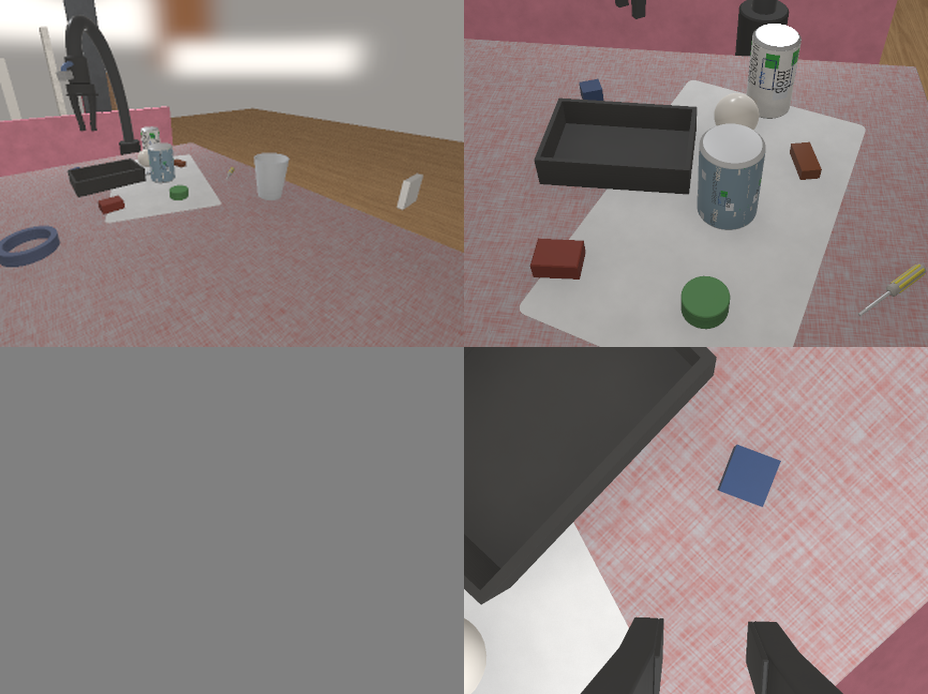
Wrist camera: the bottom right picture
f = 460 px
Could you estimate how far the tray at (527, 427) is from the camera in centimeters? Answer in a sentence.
The tray at (527, 427) appears at a camera distance of 28.8 centimeters.
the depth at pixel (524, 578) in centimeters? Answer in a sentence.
In camera coordinates, pixel (524, 578) has a depth of 30.0 centimeters.
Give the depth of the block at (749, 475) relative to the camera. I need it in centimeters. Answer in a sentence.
The distance from the camera to the block at (749, 475) is 27.1 centimeters.
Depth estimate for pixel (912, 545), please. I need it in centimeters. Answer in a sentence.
From the viewpoint of this photo, pixel (912, 545) is 29.9 centimeters away.
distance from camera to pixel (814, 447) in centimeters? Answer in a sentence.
The range from the camera to pixel (814, 447) is 29.3 centimeters.
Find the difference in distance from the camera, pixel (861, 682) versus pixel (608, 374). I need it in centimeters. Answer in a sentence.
The distance from the camera to pixel (861, 682) exceeds that to pixel (608, 374) by 41.8 centimeters.
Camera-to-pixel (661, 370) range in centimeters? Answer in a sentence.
Pixel (661, 370) appears at a camera distance of 28.5 centimeters.
